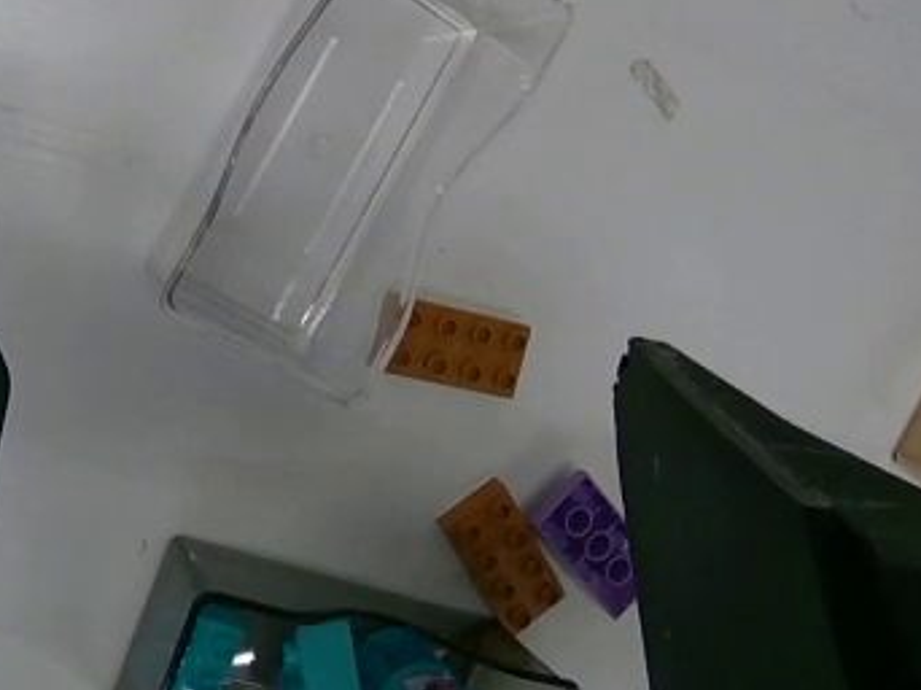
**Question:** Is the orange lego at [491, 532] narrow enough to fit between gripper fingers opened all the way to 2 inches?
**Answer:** Yes

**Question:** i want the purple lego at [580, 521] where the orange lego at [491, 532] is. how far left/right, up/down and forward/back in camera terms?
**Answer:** Left: 1.5 inches / down: 0.2 inches / back: 0.1 inches

